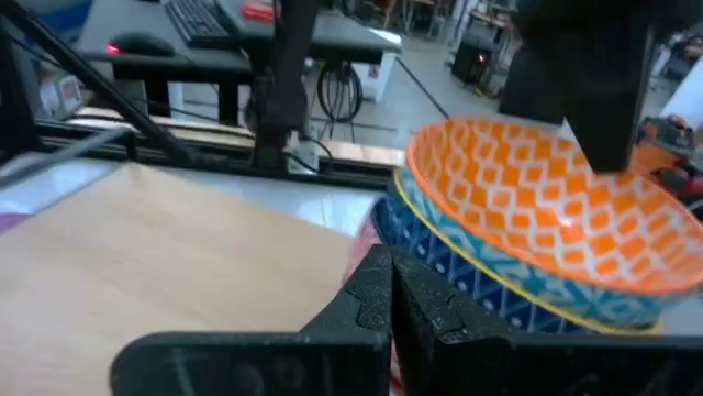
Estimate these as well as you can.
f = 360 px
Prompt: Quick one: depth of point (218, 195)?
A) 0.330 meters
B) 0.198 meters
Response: A) 0.330 meters

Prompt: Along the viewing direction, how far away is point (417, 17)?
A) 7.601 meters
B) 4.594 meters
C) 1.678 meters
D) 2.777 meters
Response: B) 4.594 meters

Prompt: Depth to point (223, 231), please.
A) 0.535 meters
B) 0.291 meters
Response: B) 0.291 meters

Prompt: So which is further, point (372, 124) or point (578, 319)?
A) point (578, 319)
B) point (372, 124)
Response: B) point (372, 124)

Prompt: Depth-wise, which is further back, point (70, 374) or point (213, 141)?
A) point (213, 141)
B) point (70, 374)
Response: A) point (213, 141)

